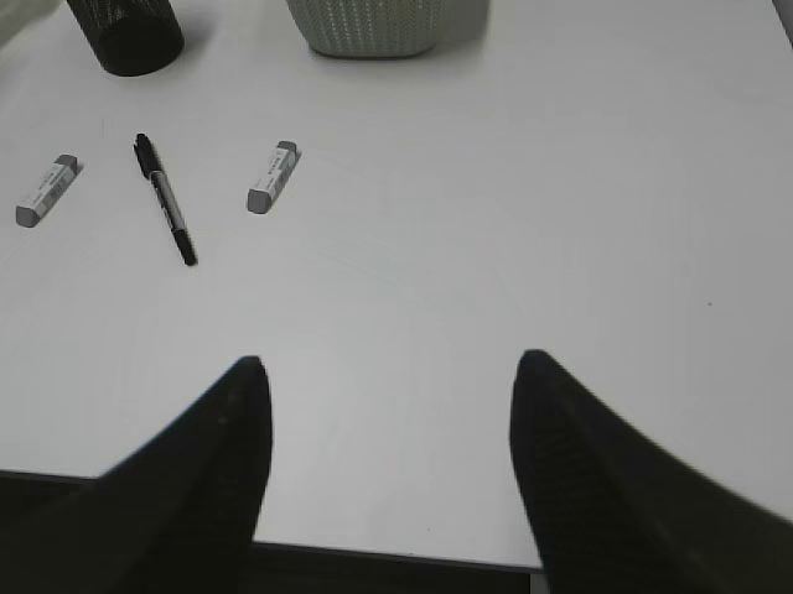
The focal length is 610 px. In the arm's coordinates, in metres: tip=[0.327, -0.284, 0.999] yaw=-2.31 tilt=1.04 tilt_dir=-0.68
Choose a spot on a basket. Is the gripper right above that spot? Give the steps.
Basket: at (364, 26)
Going straight down, the gripper lands at: (434, 583)
Gap right in the image ≈ -0.031 m
Gap up in the image ≈ 0.396 m
Image right, in the arm's axes = (cos(yaw), sin(yaw)) = (cos(-2.31), sin(-2.31)) = (-0.674, -0.739)
Image up, in the arm's axes = (-sin(yaw), cos(yaw)) = (0.739, -0.674)
Move = gap right * image right + gap up * image up = -0.031 * (-0.674, -0.739) + 0.396 * (0.739, -0.674) = (0.314, -0.244) m
Target = tip + move = (0.327, -0.284) + (0.314, -0.244) = (0.641, -0.528) m
Distance to move = sqrt(0.314^2 + (-0.244)^2) = 0.398 m
Lined up (within 0.02 m)? 0.398 >= 0.02, so no
